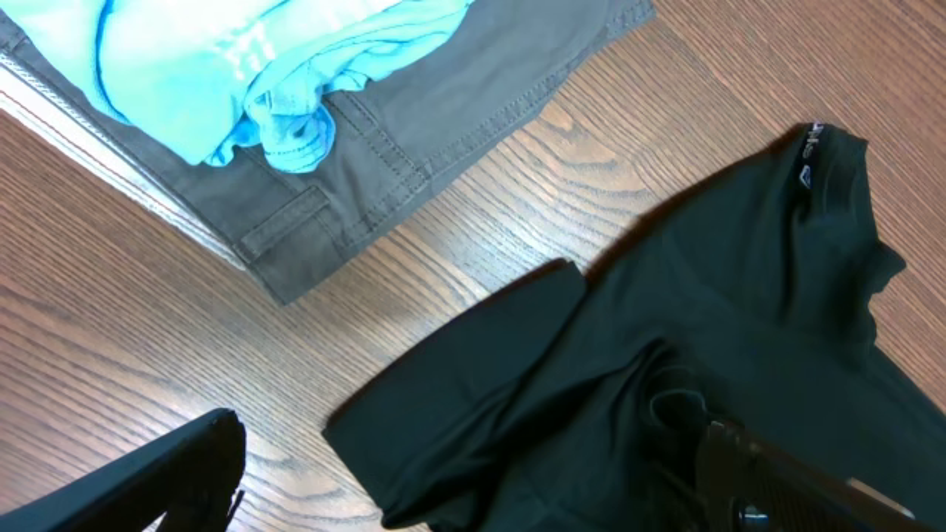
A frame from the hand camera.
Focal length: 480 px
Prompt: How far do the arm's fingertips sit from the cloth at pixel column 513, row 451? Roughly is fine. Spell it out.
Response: Twenty-three centimetres

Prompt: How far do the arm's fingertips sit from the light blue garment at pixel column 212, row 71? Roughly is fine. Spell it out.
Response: Nineteen centimetres

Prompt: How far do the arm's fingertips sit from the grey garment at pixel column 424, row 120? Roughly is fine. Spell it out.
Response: Eighteen centimetres

